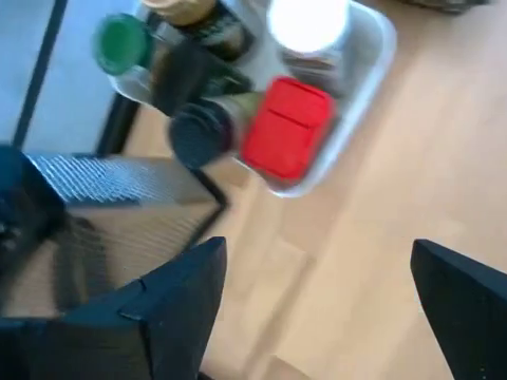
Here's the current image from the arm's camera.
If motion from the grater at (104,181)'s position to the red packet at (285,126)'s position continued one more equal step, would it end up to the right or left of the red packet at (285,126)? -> right
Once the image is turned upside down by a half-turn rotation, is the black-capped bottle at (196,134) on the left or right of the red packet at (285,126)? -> right
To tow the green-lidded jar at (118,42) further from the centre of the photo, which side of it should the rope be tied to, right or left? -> left
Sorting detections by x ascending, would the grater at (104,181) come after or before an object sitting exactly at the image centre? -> before
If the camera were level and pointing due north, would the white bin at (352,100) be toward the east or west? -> east
